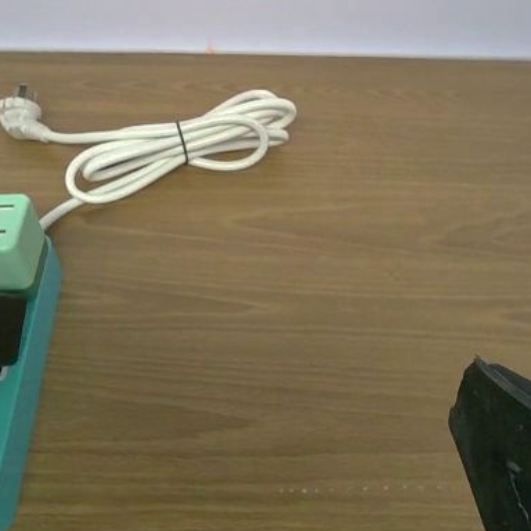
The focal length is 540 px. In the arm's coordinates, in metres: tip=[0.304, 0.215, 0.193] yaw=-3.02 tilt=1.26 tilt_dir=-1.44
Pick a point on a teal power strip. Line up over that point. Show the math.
Teal power strip: pixel (0, 398)
Going straight down, the gripper lands: below the image
Offset right in the image ≈ -0.103 m
Offset up in the image ≈ 0.077 m
Image right, in the arm's axes = (cos(yaw), sin(yaw)) = (cos(-3.02), sin(-3.02)) = (-0.993, -0.121)
Image up, in the arm's axes = (-sin(yaw), cos(yaw)) = (0.121, -0.993)
Move = offset right × image right + offset up × image up = -0.103 × (-0.993, -0.121) + 0.077 × (0.121, -0.993) = (0.112, -0.064) m
Target = tip + move = (0.304, 0.215) + (0.112, -0.064) = (0.416, 0.151) m
Length of the move = √(0.112² + (-0.064)²) = 0.129 m
Lined up before the move (within 0.02 m)? 0.129 ≥ 0.02, so no
